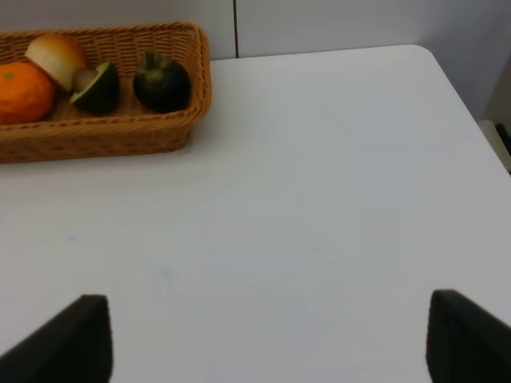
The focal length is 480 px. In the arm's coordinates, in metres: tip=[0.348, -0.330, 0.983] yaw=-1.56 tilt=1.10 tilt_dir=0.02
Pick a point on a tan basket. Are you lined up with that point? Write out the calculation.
Tan basket: pixel (120, 136)
Going straight down, the gripper lands: below the picture
Error right in the picture ≈ -0.150 m
Error up in the picture ≈ 0.321 m
Picture right, in the arm's axes = (cos(yaw), sin(yaw)) = (cos(-1.56), sin(-1.56)) = (0.011, -1.000)
Picture up, in the arm's axes = (-sin(yaw), cos(yaw)) = (1.000, 0.011)
Move = error right × picture right + error up × picture up = -0.150 × (0.011, -1.000) + 0.321 × (1.000, 0.011) = (0.319, 0.154) m
New position = tip + move = (0.348, -0.330) + (0.319, 0.154) = (0.667, -0.176) m
Length of the move = √(0.319² + 0.154²) = 0.354 m
Lined up (within 0.02 m)? 0.354 ≥ 0.02, so no
